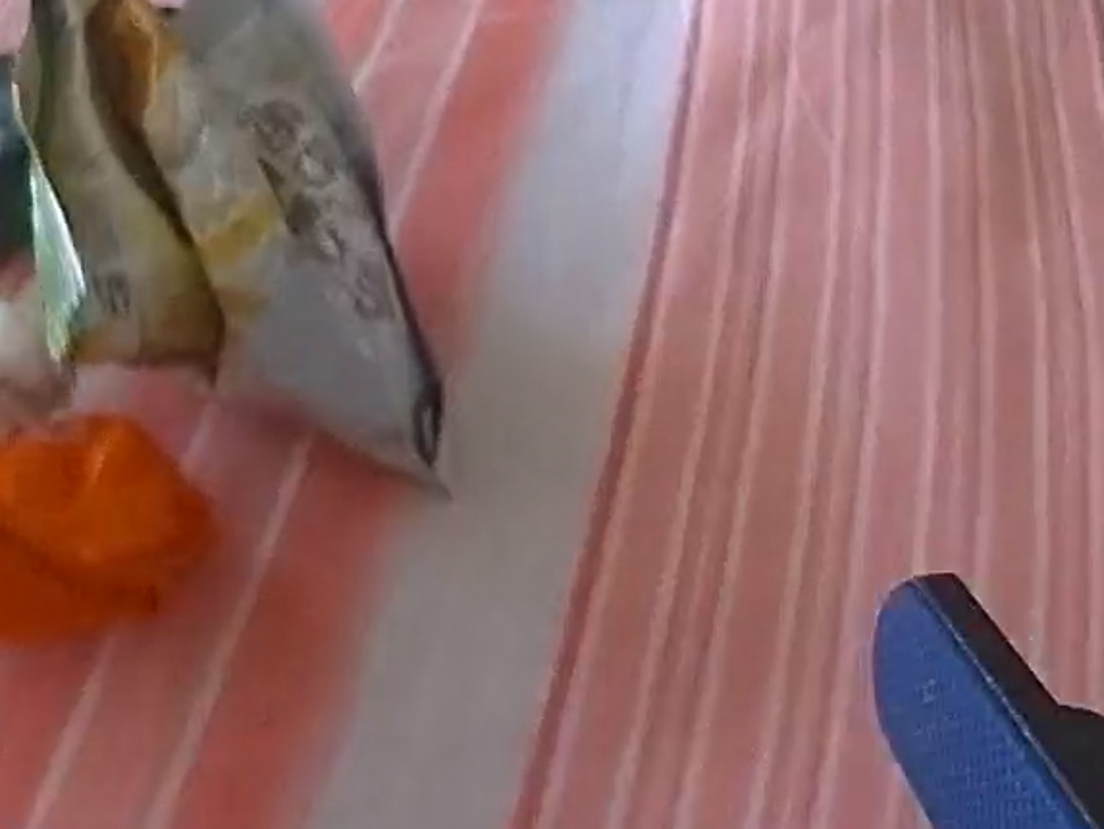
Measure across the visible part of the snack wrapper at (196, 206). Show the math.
Physical size ~ 4.9 cm
Edge pixels: (33, 231), (378, 180)
Size in the image = sqrt((378 - 33)**2 + (231 - 180)**2) = 349 px
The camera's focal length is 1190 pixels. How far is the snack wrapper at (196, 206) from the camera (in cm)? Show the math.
Depth = focal length * physical size / size in the image = 1190 * 4.9 / 349 = 16.7 cm
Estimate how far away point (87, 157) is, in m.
0.158
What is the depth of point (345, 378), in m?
0.161
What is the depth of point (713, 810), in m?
0.132
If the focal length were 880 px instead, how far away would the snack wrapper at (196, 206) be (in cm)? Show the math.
Depth = focal length * physical size / size in the image = 880 * 4.9 / 349 = 12.4 cm
